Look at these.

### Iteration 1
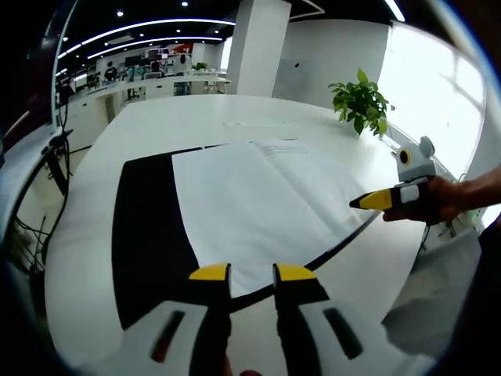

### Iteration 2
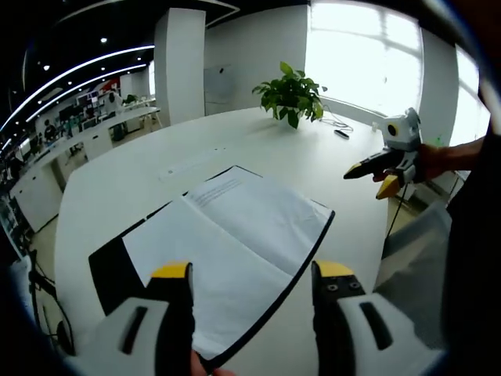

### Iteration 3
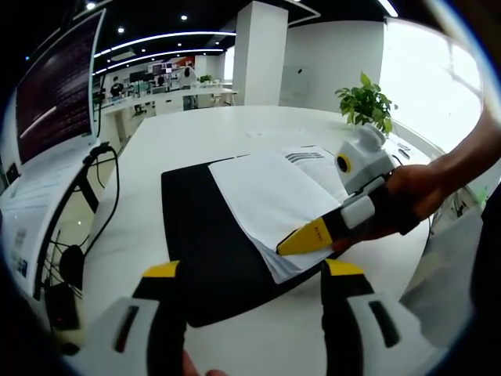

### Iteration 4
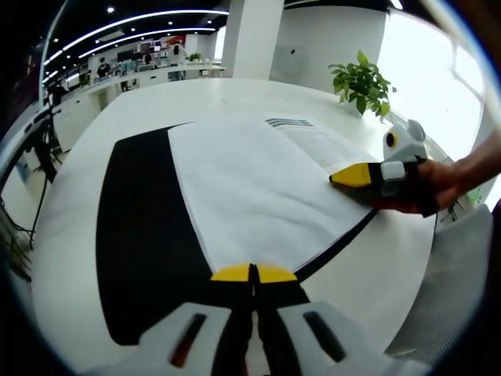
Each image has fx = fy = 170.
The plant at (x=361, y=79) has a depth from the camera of 0.58 m.
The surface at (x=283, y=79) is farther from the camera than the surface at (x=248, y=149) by 2.60 m.
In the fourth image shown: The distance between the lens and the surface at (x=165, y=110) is 0.35 m.
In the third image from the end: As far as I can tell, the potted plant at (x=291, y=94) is 0.75 m from the camera.
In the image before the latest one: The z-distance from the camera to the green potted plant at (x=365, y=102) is 0.68 m.
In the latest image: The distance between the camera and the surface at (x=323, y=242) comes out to 0.14 m.
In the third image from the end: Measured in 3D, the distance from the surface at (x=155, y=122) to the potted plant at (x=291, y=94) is 4.58 m.
